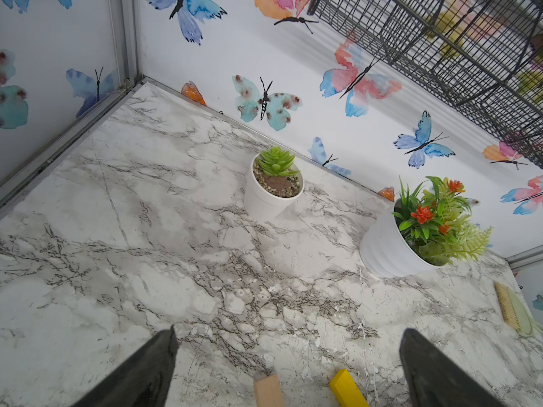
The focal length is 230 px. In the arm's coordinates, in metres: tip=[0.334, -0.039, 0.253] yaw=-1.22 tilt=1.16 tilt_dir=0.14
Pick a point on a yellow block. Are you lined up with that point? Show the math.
Yellow block: at (347, 392)
Going straight down, the gripper lands at: (196, 373)
Offset right in the picture ≈ 0.202 m
Offset up in the picture ≈ -0.019 m
Picture right, in the arm's axes = (cos(yaw), sin(yaw)) = (cos(-1.22), sin(-1.22)) = (0.344, -0.939)
Picture up, in the arm's axes = (-sin(yaw), cos(yaw)) = (0.939, 0.344)
Move = offset right · picture right + offset up · picture up = 0.202 · (0.344, -0.939) + (-0.019) · (0.939, 0.344) = (0.052, -0.196) m
New position = tip + move = (0.334, -0.039) + (0.052, -0.196) = (0.386, -0.235) m
Distance to move = √(0.052² + (-0.196)²) = 0.203 m
Lined up (within 0.02 m)? 0.203 ≥ 0.02, so no
